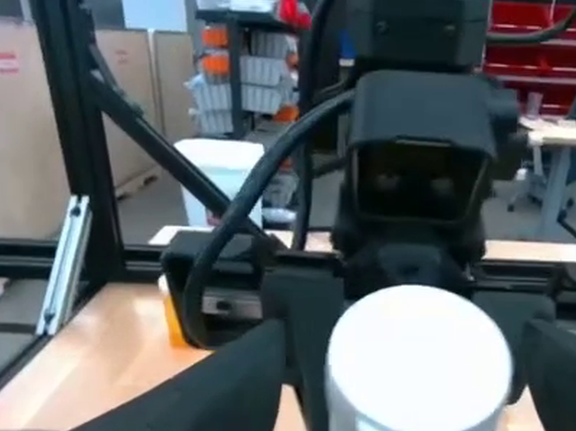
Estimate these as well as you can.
Q1. What is the distance that the fingertips are from the white bottle @ [417, 356] in mm? A rough figure will do.
A1. 18 mm.

